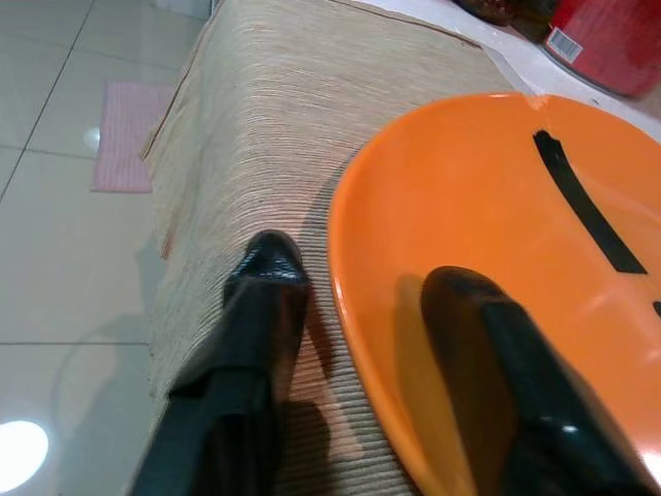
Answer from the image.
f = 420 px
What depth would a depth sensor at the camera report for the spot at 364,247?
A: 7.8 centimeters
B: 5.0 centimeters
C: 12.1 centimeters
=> C
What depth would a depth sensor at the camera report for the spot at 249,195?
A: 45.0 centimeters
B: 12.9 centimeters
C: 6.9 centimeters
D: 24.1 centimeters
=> B
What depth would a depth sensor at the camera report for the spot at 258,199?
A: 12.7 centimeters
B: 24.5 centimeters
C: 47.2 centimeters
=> A
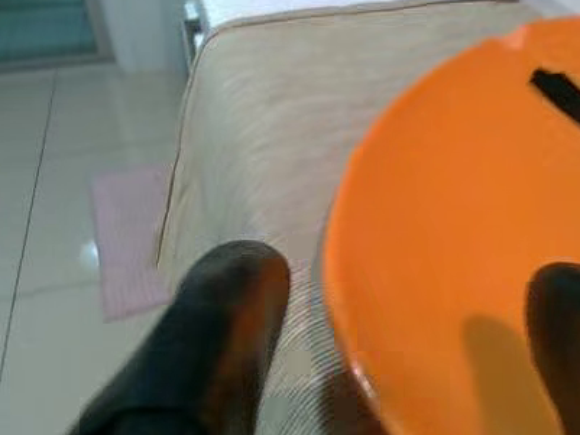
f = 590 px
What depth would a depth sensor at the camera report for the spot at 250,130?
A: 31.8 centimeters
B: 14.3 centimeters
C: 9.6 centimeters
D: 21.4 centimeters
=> D
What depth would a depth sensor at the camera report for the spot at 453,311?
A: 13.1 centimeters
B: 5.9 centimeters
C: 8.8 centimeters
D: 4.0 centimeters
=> A
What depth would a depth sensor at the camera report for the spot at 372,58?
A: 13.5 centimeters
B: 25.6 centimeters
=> B
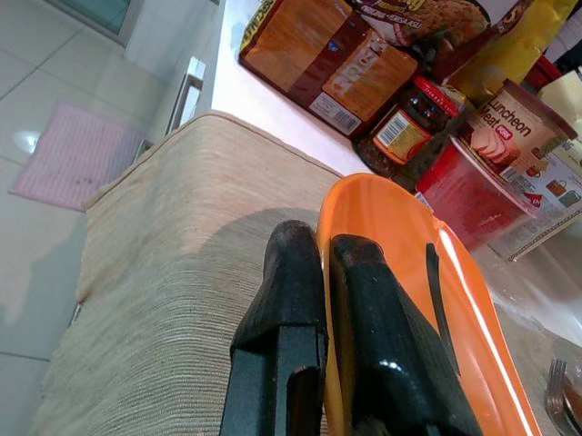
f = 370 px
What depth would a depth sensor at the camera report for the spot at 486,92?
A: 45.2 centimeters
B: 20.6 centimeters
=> A
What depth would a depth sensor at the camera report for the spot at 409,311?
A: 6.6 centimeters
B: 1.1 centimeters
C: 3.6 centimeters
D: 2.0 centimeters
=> A
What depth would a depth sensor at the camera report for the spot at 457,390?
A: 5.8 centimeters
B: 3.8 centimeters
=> A
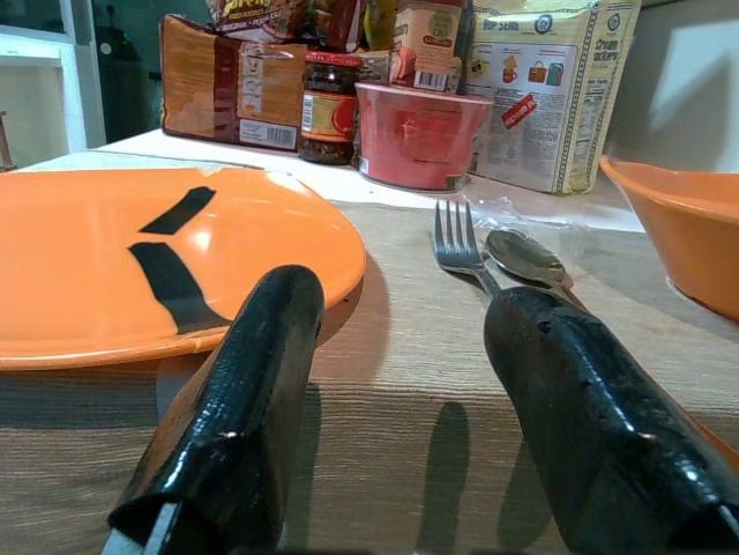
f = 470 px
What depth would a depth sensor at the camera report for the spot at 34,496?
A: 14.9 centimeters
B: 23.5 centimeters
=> A
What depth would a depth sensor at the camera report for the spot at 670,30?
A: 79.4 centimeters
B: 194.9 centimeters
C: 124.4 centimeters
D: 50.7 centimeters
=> D
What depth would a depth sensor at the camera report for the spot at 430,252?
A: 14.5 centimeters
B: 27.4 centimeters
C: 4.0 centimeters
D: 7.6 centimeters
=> B
